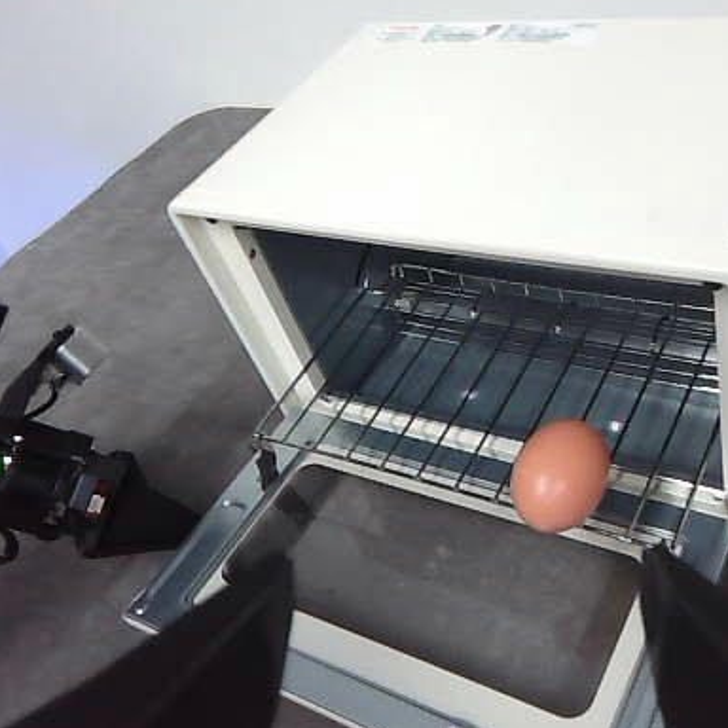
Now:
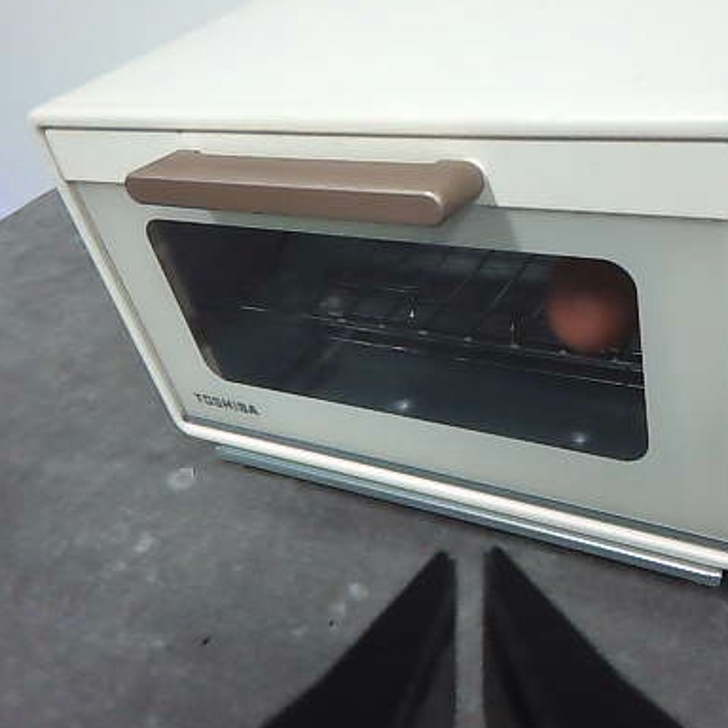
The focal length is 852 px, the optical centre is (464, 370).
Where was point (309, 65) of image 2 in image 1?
[392, 164]
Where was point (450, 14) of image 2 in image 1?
[500, 103]
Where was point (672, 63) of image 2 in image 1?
[679, 196]
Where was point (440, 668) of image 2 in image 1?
on the gripper
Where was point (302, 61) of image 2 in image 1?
[385, 158]
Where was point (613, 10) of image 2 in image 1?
[634, 115]
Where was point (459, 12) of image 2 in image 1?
[508, 101]
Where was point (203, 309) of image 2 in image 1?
[308, 336]
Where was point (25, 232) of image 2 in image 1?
[111, 211]
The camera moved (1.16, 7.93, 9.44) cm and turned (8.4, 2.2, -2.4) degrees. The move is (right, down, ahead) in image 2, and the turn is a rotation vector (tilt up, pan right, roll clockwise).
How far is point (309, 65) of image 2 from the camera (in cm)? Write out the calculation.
Match in image 1: (392, 164)
Lens distortion: small
Without the rotation = (392, 164) rotated by (-8.4, -2.2, 2.4) degrees = (367, 289)
Parallax in y = 289 - 65 = 224 px
Pixels from centre = 289 - 370 = -81 px
Depth = (focal length · move down - pixels from centre · move ahead) / parallax = (852 · 7.93 - (-81) · 9.44) / 224 = (6756.36 - (-764.64)) / 224 = 7521 / 224 = 33.6 cm
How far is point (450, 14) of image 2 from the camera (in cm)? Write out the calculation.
Match in image 1: (500, 103)
Lens distortion: small
Without the rotation = (500, 103) rotated by (-8.4, -2.2, 2.4) degrees = (475, 236)
Parallax in y = 236 - 14 = 222 px
Pixels from centre = 236 - 370 = -134 px
Depth = (focal length · move down - pixels from centre · move ahead) / parallax = (852 · 7.93 - (-134) · 9.44) / 222 = (6756.36 - (-1264.96)) / 222 = 8021.32 / 222 = 36.1 cm
